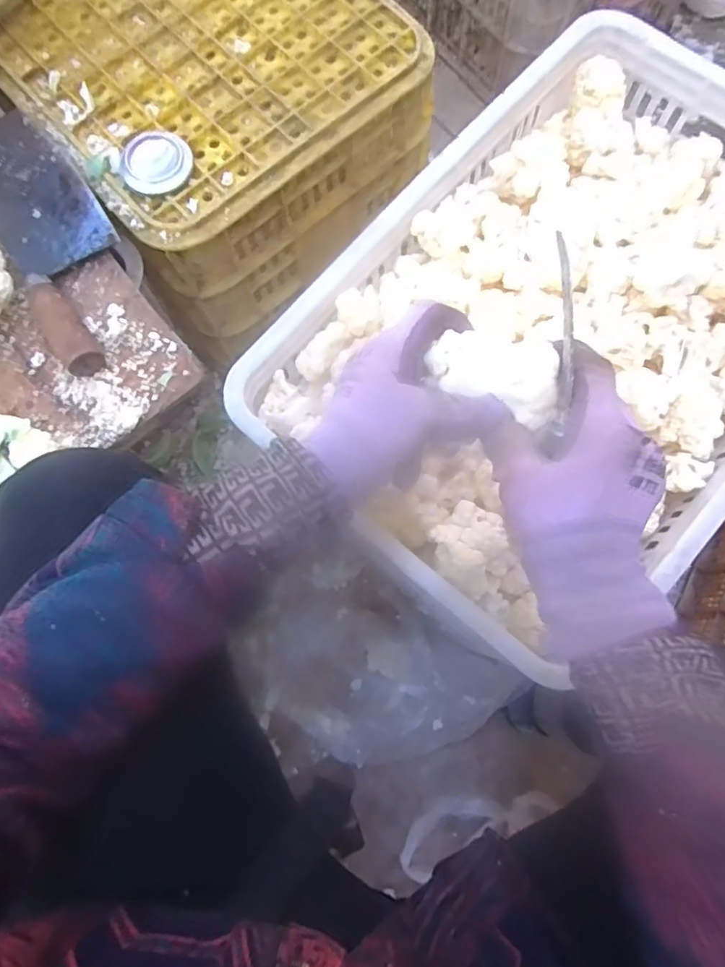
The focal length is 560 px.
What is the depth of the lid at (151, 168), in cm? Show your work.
Endpoints: (119, 163), (193, 163)
Physical span ~ 6.7 cm
Span in pixels = 193 - 119 = 74 px
Distance = focal length * physical span / span in pixels = 560 * 6.7 / 74 = 50.7 cm
